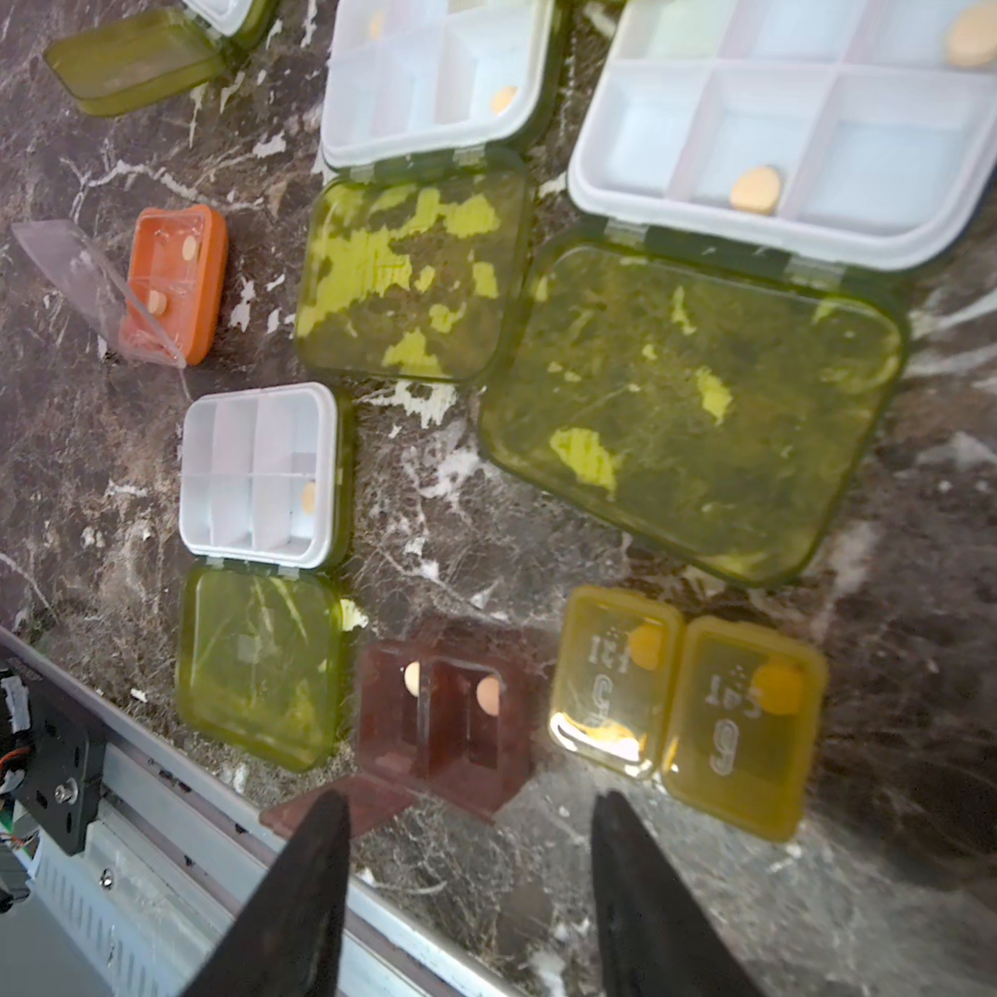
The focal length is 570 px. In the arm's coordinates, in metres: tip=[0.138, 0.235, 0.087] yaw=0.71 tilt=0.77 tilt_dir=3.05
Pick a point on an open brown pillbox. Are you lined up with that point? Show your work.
Open brown pillbox: pixel (441, 708)
Going straight down, the gripper lands at: (596, 726)
Offset right in the picture ~ -0.053 m
Offset up in the picture ~ -0.006 m, after correcting for the viewing angle (in raw pixels, the point is above the landing spot)
Picture right, in the arm's axes = (cos(yaw), sin(yaw)) = (cos(0.71), sin(0.71)) = (0.758, 0.652)
Picture up, in the arm's axes = (-sin(yaw), cos(yaw)) = (-0.652, 0.758)
Move = offset right * picture right + offset up * picture up = -0.053 * (0.758, 0.652) + (-0.006) * (-0.652, 0.758) = (-0.036, -0.039) m
Goal = tip + move = (0.138, 0.235) + (-0.036, -0.039) = (0.102, 0.196) m
Length of the move = sqrt((-0.036)**2 + (-0.039)**2) = 0.053 m
Lined up (within 0.02 m)? 0.053 >= 0.02, so no
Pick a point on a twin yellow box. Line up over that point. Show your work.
Twin yellow box: pixel (680, 708)
Going straight down, the gripper lands at: (596, 726)
Offset right in the picture ~ 0.020 m
Offset up in the picture ~ 0.008 m
Picture right, in the arm's axes = (cos(yaw), sin(yaw)) = (cos(0.71), sin(0.71)) = (0.758, 0.652)
Picture up, in the arm's axes = (-sin(yaw), cos(yaw)) = (-0.652, 0.758)
Move = offset right * picture right + offset up * picture up = 0.020 * (0.758, 0.652) + 0.008 * (-0.652, 0.758) = (0.010, 0.019) m
Goal = tip + move = (0.138, 0.235) + (0.010, 0.019) = (0.148, 0.254) m
Length of the move = sqrt(0.010**2 + 0.019**2) = 0.021 m
Lined up already (within 0.02 m)? 0.021 >= 0.02, so no
